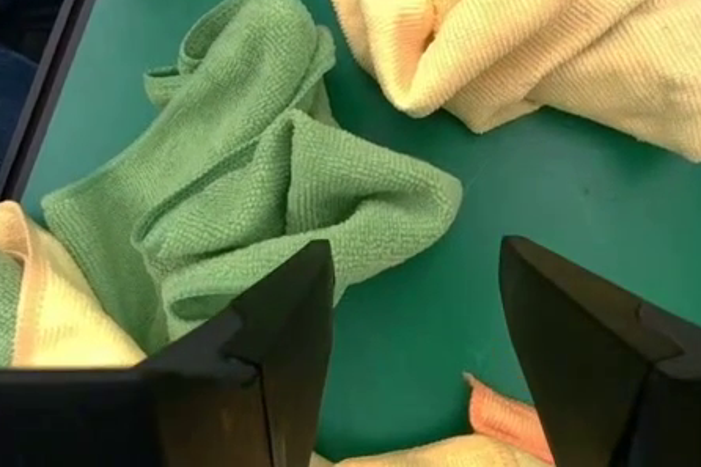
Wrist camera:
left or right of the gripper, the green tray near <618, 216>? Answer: right
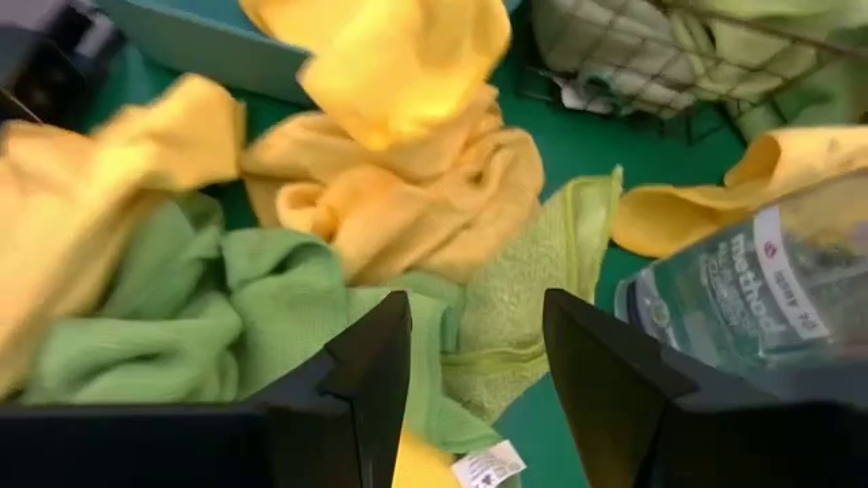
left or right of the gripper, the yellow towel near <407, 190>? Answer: left
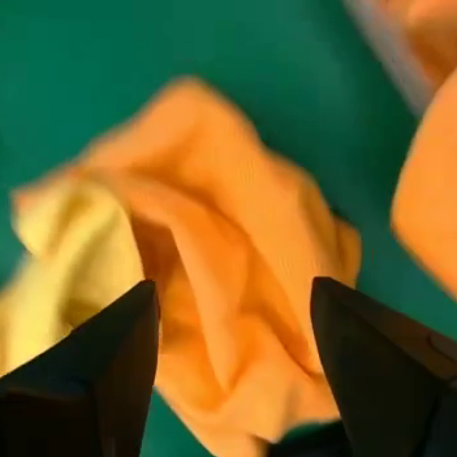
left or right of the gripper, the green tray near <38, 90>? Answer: left
